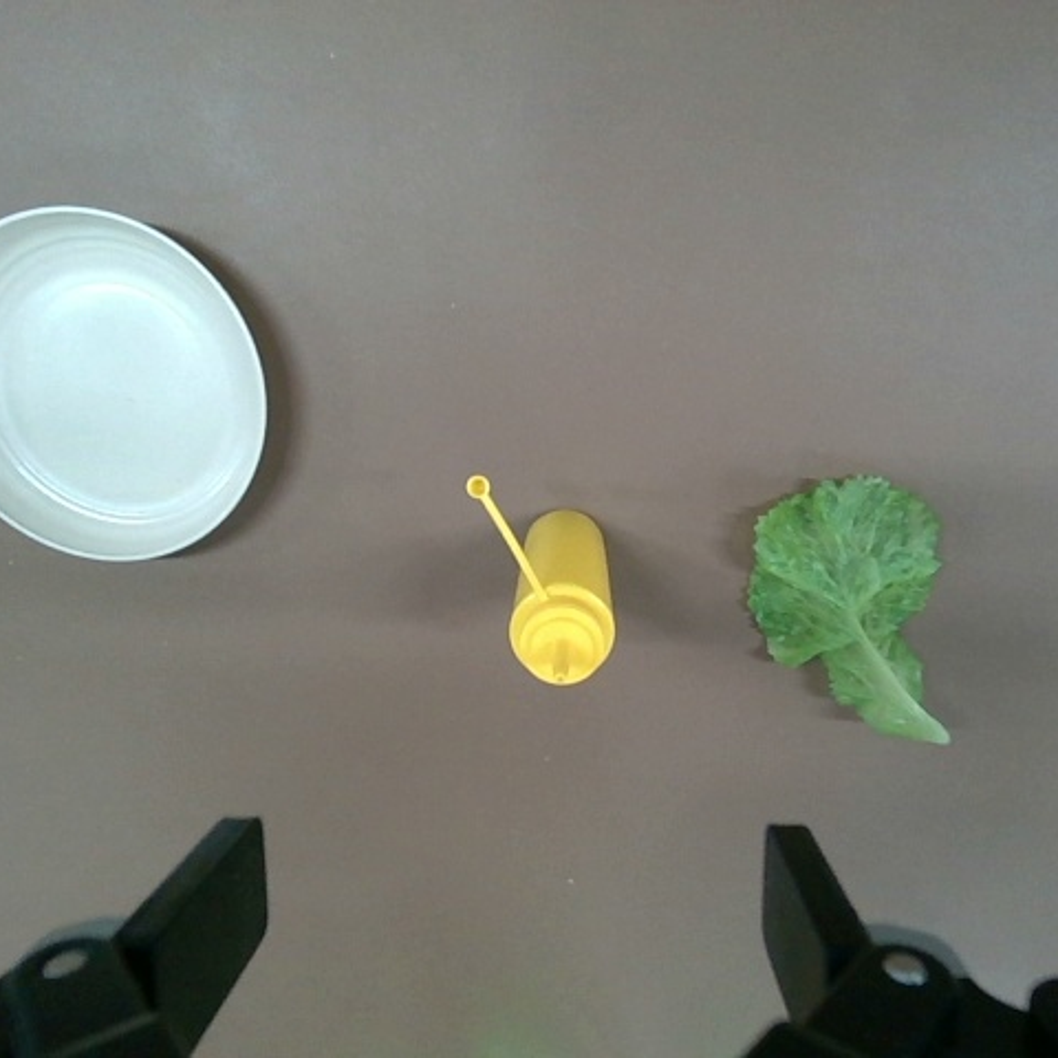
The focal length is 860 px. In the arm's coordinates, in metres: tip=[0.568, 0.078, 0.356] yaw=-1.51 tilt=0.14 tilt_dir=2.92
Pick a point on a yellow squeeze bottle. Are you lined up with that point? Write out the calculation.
Yellow squeeze bottle: at (560, 607)
Spot straight below the gripper: (577, 485)
Offset right in the image ≈ -0.003 m
Offset up in the image ≈ -0.026 m
Image right, in the arm's axes = (cos(yaw), sin(yaw)) = (cos(-1.51), sin(-1.51)) = (0.061, -0.998)
Image up, in the arm's axes = (-sin(yaw), cos(yaw)) = (0.998, 0.061)
Move = offset right × image right + offset up × image up = -0.003 × (0.061, -0.998) + (-0.026) × (0.998, 0.061) = (-0.026, 0.001) m
Target = tip + move = (0.568, 0.078) + (-0.026, 0.001) = (0.542, 0.079) m
Distance to move = √((-0.026)² + 0.001²) = 0.026 m
Lined up (within 0.02 m)? 0.026 ≥ 0.02, so no
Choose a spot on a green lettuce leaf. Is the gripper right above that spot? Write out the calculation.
Green lettuce leaf: at (849, 585)
Spot straight below the gripper: (577, 485)
Offset right in the image ≈ 0.161 m
Offset up in the image ≈ -0.056 m
Image right, in the arm's axes = (cos(yaw), sin(yaw)) = (cos(-1.51), sin(-1.51)) = (0.061, -0.998)
Image up, in the arm's axes = (-sin(yaw), cos(yaw)) = (0.998, 0.061)
Move = offset right × image right + offset up × image up = 0.161 × (0.061, -0.998) + (-0.056) × (0.998, 0.061) = (-0.046, -0.164) m
Target = tip + move = (0.568, 0.078) + (-0.046, -0.164) = (0.522, -0.086) m
Distance to move = √((-0.046)² + (-0.164)²) = 0.170 m
Lined up (within 0.02 m)? 0.170 ≥ 0.02, so no
